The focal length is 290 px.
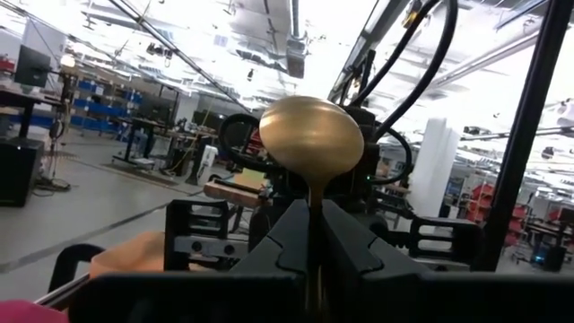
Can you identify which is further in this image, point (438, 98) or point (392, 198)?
point (438, 98)

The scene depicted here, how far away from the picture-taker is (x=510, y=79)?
4154 millimetres

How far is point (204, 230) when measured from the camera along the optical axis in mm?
188

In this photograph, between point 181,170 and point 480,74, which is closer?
point 480,74

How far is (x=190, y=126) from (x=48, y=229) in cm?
352.8

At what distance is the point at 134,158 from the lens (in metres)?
5.80

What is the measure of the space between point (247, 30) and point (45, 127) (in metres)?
3.62

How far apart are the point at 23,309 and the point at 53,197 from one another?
386.5 centimetres

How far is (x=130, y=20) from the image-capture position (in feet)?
17.50

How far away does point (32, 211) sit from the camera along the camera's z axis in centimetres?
285.1

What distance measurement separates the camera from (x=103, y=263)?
1.479 ft

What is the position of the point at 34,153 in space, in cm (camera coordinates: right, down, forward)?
(-261.2, -10.3, 294.8)

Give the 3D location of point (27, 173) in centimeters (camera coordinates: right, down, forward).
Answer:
(-267.5, 9.9, 293.6)

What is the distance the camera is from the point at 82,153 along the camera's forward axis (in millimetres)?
5439

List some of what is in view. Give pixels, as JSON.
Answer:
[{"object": "gold spoon", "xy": [311, 194]}]

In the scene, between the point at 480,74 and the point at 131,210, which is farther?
the point at 480,74

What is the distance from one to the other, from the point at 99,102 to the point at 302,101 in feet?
22.62

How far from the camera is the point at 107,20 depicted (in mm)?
5275
